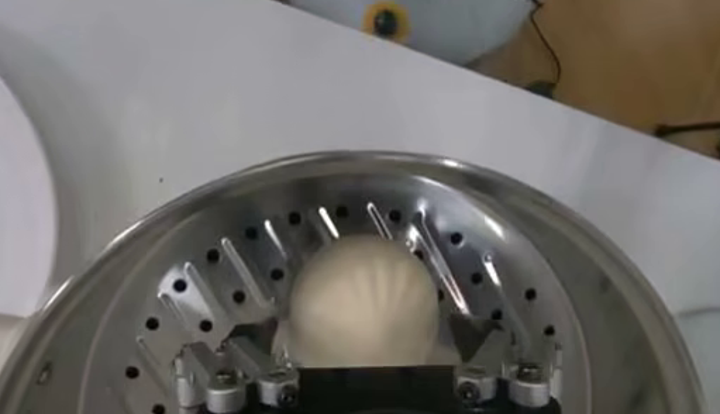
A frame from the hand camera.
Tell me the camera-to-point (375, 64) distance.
Roughly 38.6 centimeters.
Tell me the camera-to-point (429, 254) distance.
Roughly 24.8 centimeters.
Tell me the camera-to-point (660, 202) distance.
Roughly 43.1 centimeters.
